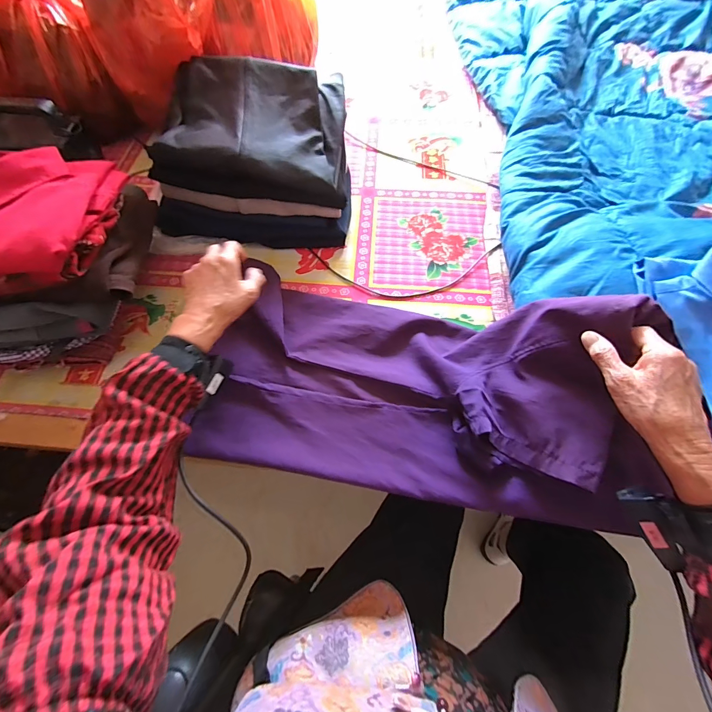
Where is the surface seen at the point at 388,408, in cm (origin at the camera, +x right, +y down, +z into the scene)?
(4.3, 7.0, 48.8)

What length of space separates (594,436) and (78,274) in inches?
25.42

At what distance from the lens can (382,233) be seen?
652 mm

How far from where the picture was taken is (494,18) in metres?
0.901

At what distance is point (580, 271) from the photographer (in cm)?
49.1

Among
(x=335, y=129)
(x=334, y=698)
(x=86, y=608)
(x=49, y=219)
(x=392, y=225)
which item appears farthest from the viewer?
(x=392, y=225)

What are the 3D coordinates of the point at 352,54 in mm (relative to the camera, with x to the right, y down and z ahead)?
(-9, -795, 912)

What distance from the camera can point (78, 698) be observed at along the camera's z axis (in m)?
0.197

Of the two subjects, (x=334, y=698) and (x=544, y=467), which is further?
(x=544, y=467)

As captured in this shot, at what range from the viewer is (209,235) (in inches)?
23.91

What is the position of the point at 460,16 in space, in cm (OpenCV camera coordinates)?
(28.6, -93.8, 95.7)

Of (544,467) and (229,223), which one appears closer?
(544,467)

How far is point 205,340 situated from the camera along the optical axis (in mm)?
411

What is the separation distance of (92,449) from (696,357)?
664 millimetres

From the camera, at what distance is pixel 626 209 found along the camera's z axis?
57.1 cm

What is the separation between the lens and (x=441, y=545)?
1.987 feet

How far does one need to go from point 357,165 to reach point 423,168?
137 millimetres

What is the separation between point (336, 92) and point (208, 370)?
534 millimetres

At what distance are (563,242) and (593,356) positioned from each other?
22.1 cm

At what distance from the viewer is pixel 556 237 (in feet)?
1.744

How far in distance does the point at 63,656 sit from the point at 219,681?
0.398 metres

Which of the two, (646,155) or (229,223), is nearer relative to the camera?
(229,223)

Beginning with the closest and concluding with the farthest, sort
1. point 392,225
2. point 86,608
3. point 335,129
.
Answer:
1. point 86,608
2. point 335,129
3. point 392,225
